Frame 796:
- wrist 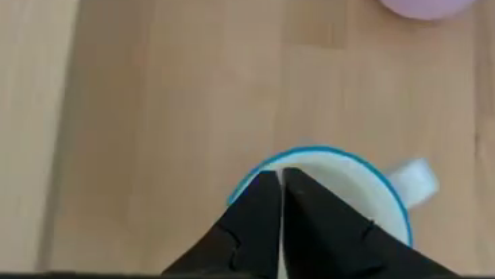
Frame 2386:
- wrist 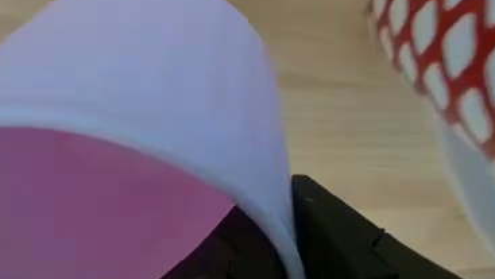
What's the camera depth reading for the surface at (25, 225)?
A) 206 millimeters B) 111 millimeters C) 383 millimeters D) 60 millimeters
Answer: B
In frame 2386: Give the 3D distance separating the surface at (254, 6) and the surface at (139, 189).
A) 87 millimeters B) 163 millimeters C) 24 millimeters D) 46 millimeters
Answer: A
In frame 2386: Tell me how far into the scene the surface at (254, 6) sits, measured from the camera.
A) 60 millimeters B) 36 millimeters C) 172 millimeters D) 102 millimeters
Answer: C
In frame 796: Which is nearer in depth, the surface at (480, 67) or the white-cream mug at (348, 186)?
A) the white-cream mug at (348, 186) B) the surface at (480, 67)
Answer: A
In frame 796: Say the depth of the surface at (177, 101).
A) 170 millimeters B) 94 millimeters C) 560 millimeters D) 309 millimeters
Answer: D
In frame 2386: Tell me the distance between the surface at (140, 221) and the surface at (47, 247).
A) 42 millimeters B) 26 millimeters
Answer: B
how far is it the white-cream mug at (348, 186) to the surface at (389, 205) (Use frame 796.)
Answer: 20 millimeters
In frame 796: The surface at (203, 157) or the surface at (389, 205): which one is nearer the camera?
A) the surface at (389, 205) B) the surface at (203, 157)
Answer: A
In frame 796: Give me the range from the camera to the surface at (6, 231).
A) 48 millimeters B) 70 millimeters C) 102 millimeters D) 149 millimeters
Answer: D
